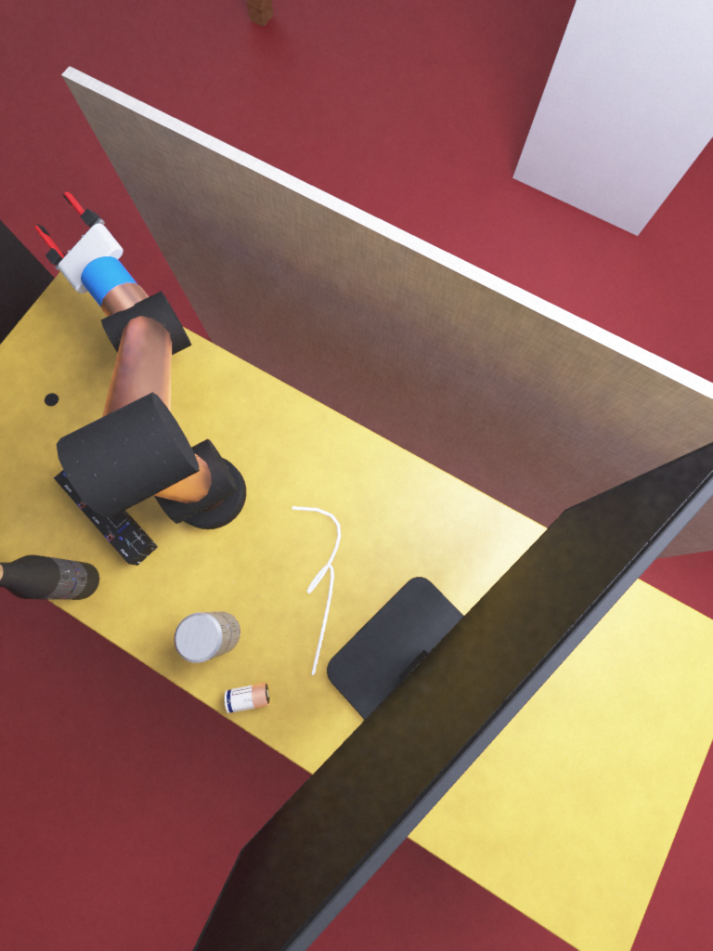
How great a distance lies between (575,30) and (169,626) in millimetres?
1720

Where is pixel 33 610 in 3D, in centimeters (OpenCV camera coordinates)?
(-92.5, 38.7, 149.3)

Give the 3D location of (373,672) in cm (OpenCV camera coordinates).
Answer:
(2.6, 30.4, 80.3)

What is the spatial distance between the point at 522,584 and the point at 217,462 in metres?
0.441

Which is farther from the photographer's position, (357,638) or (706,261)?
(706,261)

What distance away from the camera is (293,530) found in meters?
0.866

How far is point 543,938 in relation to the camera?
4.252ft

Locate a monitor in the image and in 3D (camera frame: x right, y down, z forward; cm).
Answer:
[441,704], at (7.3, 19.7, 44.8)

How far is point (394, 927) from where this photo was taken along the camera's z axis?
51.32 inches

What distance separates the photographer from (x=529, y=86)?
1933 mm

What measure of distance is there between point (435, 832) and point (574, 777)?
8.69 inches

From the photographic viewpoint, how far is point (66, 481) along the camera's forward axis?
0.850m

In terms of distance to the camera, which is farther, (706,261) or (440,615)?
(706,261)

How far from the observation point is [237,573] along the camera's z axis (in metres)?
0.850

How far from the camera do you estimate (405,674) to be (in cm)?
76.5

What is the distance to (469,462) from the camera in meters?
1.378

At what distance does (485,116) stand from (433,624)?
1.918 meters

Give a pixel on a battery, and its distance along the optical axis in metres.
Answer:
(247, 697), 0.774 metres
